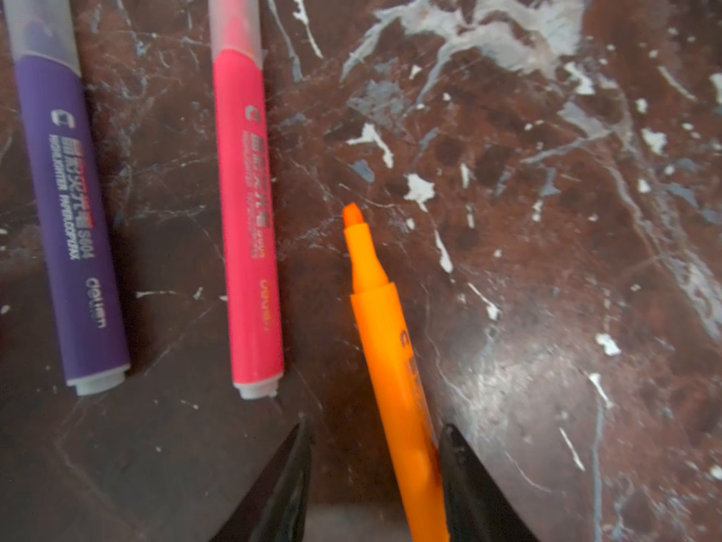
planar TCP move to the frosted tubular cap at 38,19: Left: 11 cm, up: 11 cm
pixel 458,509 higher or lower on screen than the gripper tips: Lower
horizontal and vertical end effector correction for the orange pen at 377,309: Right: 0 cm, up: 4 cm
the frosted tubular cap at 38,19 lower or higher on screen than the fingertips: Higher
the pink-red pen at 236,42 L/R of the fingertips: Left
